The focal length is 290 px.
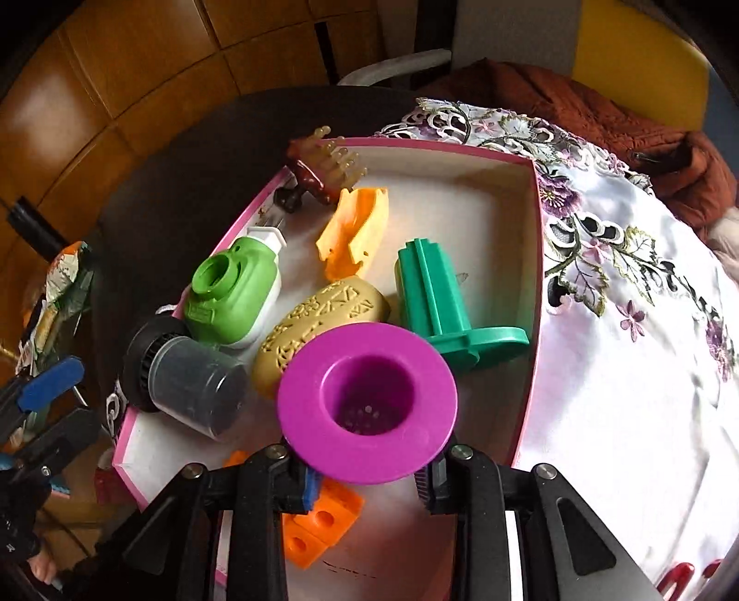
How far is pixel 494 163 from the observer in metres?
0.17

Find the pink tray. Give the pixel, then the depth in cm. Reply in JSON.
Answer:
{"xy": [536, 231], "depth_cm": 13.2}

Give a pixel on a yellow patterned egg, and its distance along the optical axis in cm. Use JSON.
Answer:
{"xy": [319, 319], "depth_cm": 12.4}

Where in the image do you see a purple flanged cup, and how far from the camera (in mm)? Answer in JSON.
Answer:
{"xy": [367, 402], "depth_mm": 101}

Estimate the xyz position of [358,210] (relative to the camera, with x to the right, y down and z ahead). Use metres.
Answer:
(-0.006, -0.069, 0.165)

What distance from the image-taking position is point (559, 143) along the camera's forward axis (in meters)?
0.20

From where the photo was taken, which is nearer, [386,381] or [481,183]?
[386,381]

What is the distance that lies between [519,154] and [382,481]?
28.0 centimetres

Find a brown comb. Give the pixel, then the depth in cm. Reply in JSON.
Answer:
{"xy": [319, 171], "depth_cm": 15.9}

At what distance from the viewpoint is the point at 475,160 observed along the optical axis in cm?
17.4

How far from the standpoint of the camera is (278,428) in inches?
5.18

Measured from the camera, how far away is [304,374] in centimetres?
9.0

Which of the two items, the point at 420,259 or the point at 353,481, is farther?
the point at 420,259

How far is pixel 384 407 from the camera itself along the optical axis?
3.87 inches

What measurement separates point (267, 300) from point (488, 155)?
7.14 inches

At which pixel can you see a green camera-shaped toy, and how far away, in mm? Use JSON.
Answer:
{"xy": [236, 296], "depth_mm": 133}

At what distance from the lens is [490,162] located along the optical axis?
16.9 centimetres

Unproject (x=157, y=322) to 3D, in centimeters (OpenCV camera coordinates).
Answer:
(-10.9, 0.0, 11.8)

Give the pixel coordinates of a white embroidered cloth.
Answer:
(624, 347)

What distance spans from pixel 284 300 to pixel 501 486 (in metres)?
0.15

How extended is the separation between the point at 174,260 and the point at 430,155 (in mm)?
243

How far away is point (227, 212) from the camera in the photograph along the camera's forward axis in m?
0.23

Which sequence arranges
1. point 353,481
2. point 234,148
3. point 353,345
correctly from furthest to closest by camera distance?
point 234,148, point 353,345, point 353,481
